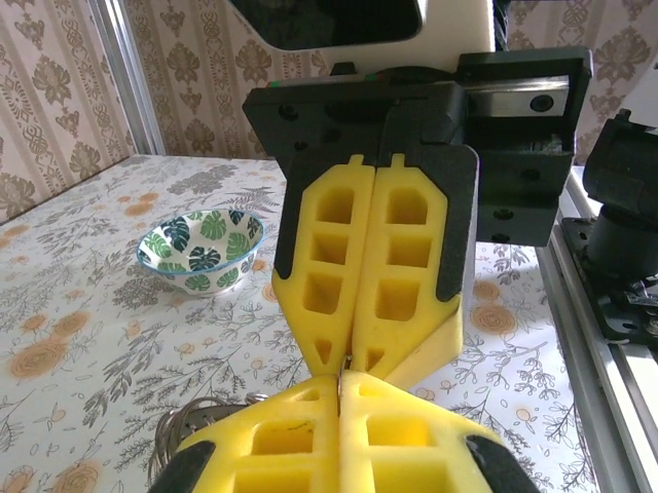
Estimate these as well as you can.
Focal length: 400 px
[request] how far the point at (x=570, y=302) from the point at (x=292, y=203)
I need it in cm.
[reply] Approximately 34.5 centimetres.
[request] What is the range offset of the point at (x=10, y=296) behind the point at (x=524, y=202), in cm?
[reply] by 28.7 centimetres
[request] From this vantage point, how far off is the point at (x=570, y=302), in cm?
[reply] Close to 36.5 centimetres.
